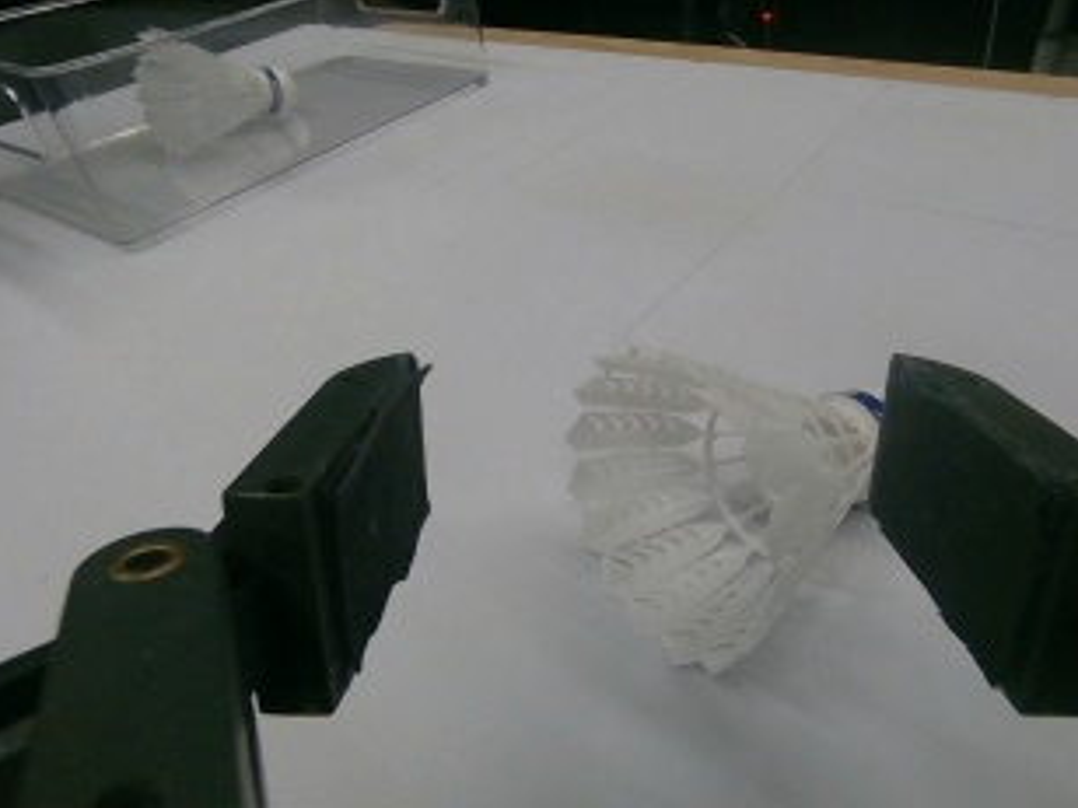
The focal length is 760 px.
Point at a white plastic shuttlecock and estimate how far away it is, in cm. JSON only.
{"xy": [712, 561], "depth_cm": 17.4}
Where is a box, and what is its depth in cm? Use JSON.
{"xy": [57, 78], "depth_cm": 28.7}
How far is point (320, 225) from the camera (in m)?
0.336
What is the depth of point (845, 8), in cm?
140.6
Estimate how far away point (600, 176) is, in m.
0.351
